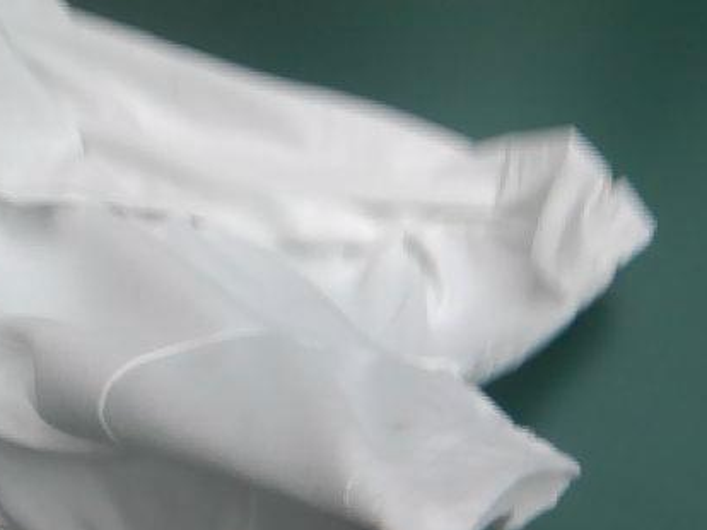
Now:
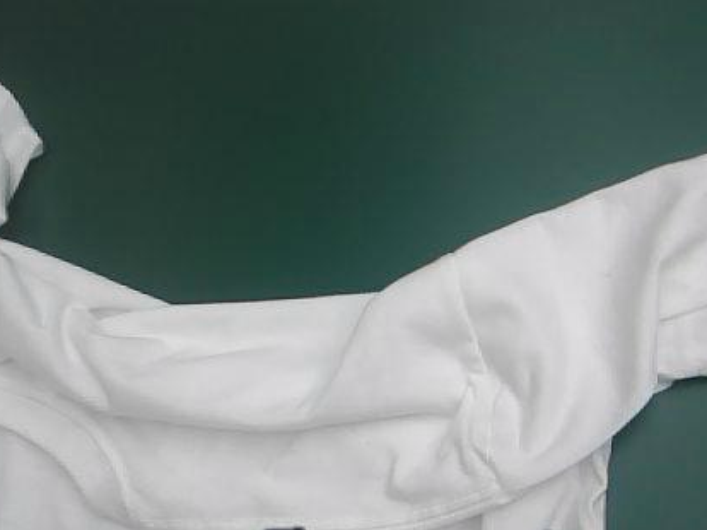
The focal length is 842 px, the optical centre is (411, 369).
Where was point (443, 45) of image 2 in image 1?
[444, 55]
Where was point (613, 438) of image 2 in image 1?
[549, 343]
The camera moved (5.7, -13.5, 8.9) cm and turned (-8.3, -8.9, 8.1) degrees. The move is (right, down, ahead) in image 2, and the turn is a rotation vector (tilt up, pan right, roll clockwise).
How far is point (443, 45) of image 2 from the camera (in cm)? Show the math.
Match in image 1: (444, 55)
Lens distortion: small
Without the rotation = (444, 55) rotated by (8.3, 8.9, -8.1) degrees = (526, -110)
Disparity in y = -110 - 45 = -155 px
Pixels from centre = -110 - 369 = -479 px
Depth = (focal length × move down - pixels from centre × move ahead) / disparity = (842 × (-13.5) - (-479) × 8.9) / (-155) = (-11367 - (-4263.1)) / (-155) = -7103.9 / (-155) = 45.8 cm
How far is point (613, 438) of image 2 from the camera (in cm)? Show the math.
Match in image 1: (549, 343)
Lens distortion: small
Without the rotation = (549, 343) rotated by (8.3, 8.9, -8.1) degrees = (677, 186)
Disparity in y = 186 - 438 = -252 px
Pixels from centre = 186 - 369 = -183 px
Depth = (focal length × move down - pixels from centre × move ahead) / disparity = (842 × (-13.5) - (-183) × 8.9) / (-252) = (-11367 - (-1628.7)) / (-252) = -9738.3 / (-252) = 38.6 cm
